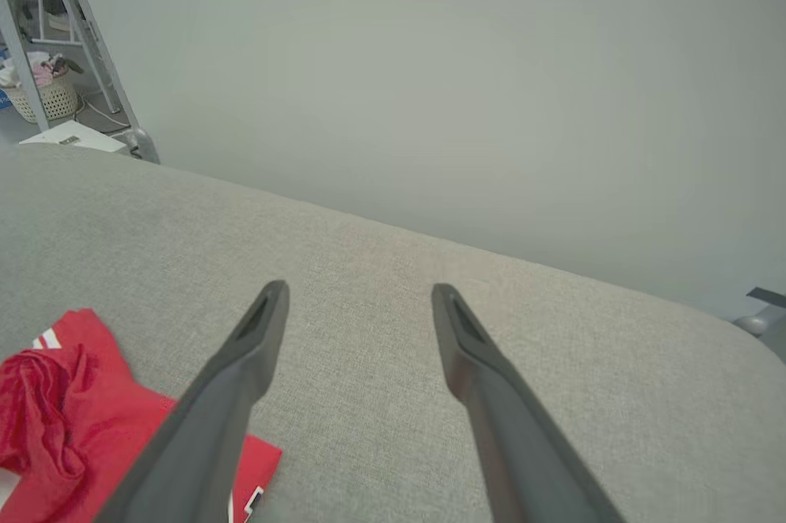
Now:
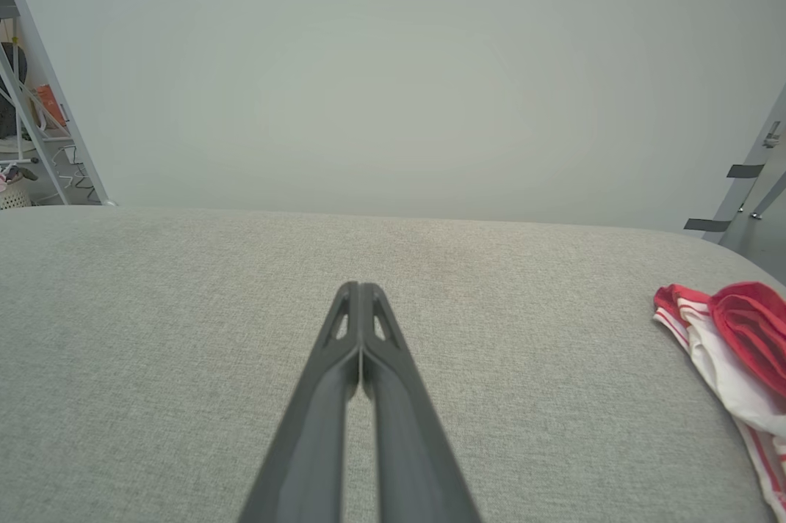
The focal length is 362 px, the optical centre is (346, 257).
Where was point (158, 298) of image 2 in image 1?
[139, 323]
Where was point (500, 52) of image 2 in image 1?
[590, 54]
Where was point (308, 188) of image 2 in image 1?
[336, 160]
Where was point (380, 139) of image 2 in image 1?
[421, 126]
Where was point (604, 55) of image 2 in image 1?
[724, 85]
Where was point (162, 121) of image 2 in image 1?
[189, 59]
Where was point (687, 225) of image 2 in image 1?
[752, 293]
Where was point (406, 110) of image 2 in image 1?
[457, 100]
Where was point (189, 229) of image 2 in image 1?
[190, 224]
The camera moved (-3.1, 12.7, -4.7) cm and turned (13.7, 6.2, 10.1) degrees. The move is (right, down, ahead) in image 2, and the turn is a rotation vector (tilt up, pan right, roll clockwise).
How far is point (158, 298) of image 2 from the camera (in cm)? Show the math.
Same point in image 1: (139, 323)
Lens distortion: small
Corrected for the turn = (139, 323) rotated by (-13.7, -6.2, -10.1) degrees = (86, 474)
Parallax in y = 474 - 298 = 176 px
Pixels from centre = 474 - 257 = 217 px
Depth = (focal length * move down - pixels from centre * move ahead) / parallax = (362 * 12.7 - 217 * (-4.7)) / 176 = (4597.4 - (-1019.9)) / 176 = 5617.3 / 176 = 31.9 cm
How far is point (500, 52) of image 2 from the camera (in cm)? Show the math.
Same point in image 1: (590, 54)
Lens distortion: small
Corrected for the turn = (590, 54) rotated by (-13.7, -6.2, -10.1) degrees = (490, 134)
Parallax in y = 134 - 52 = 82 px
Pixels from centre = 134 - 257 = -123 px
Depth = (focal length * move down - pixels from centre * move ahead) / parallax = (362 * 12.7 - (-123) * (-4.7)) / 82 = (4597.4 - 578.1) / 82 = 4019.3 / 82 = 49.0 cm
